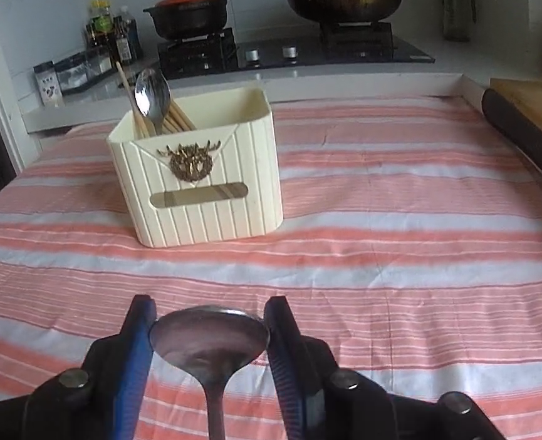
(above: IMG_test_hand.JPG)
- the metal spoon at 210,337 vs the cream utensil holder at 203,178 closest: the metal spoon
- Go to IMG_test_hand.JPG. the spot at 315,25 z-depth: 1.16m
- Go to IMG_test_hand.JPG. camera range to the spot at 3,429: 0.06m
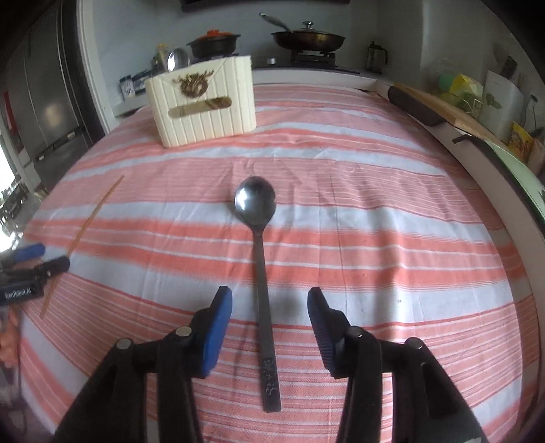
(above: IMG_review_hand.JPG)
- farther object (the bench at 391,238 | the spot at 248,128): the spot at 248,128
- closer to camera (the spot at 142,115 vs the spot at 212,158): the spot at 212,158
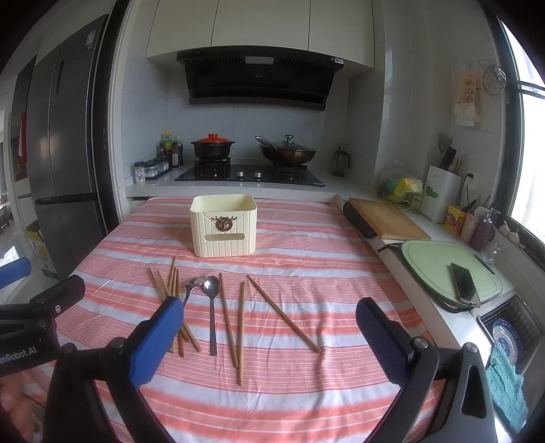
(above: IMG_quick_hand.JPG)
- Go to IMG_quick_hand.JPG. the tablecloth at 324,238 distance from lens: 0.63m
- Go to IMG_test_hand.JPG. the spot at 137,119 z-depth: 0.41m
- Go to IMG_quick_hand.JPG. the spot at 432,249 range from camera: 0.48m
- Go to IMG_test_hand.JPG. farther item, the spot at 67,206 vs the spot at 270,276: the spot at 67,206
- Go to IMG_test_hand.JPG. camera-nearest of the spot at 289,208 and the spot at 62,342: the spot at 62,342
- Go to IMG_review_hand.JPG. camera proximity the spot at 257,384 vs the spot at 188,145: the spot at 257,384
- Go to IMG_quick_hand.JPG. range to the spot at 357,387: 0.24m
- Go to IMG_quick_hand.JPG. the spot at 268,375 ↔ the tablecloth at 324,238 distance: 0.45m
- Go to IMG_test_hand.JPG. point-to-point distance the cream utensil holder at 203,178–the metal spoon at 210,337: 0.25m
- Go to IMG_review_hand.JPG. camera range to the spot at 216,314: 0.09m
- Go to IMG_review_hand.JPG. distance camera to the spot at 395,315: 0.12m
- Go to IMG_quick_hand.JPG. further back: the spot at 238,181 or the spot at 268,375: the spot at 238,181
